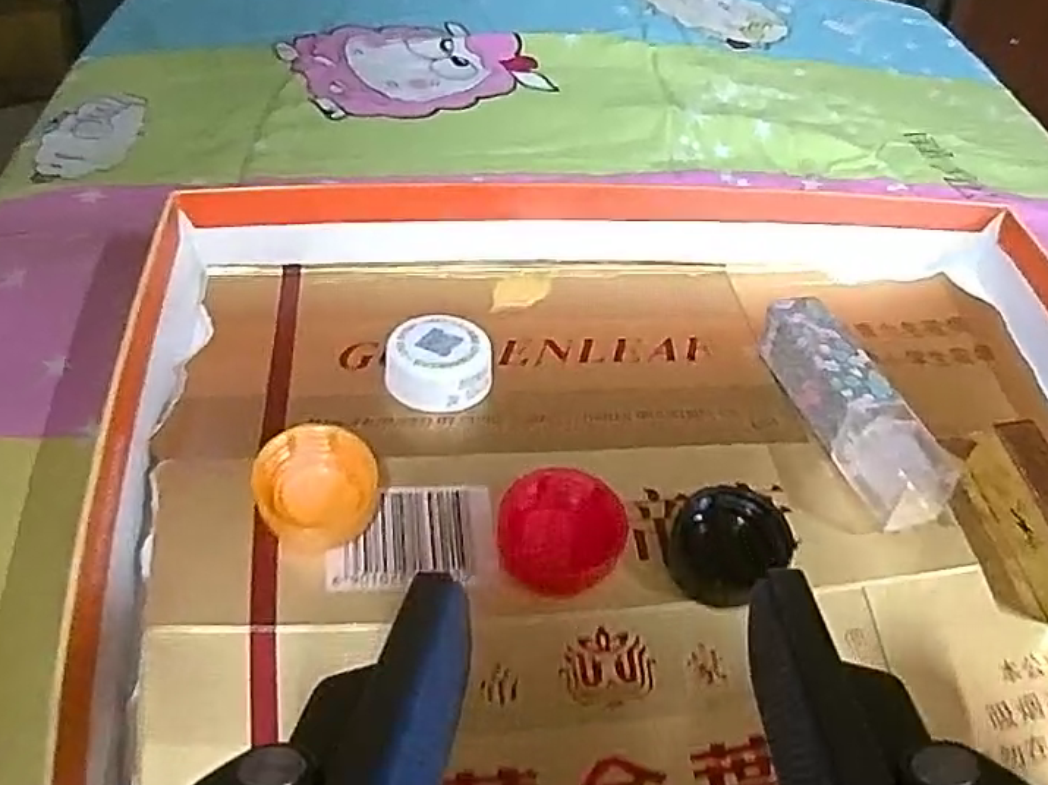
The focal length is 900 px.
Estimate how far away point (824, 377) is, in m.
0.25
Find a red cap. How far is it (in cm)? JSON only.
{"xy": [562, 530], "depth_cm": 20.8}
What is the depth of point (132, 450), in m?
0.20
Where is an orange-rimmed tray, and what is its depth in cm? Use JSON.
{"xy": [122, 454], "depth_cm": 19.6}
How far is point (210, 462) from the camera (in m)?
0.22
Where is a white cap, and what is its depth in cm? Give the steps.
Location: (440, 359)
Endpoints: (383, 366), (493, 366)
Size in the image = 493 − 383 = 110 px
Actual size ≈ 3.0 cm
Depth = focal length × actual size ÷ size in the image = 900 × 3.0 ÷ 110 = 24.5 cm
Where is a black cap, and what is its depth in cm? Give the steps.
Location: (733, 542)
Endpoints: (674, 582), (772, 500)
Size in the image = √((772 − 674)² + (582 − 500)²) = 128 px
Actual size ≈ 3.2 cm
Depth = focal length × actual size ÷ size in the image = 900 × 3.2 ÷ 128 = 22.5 cm
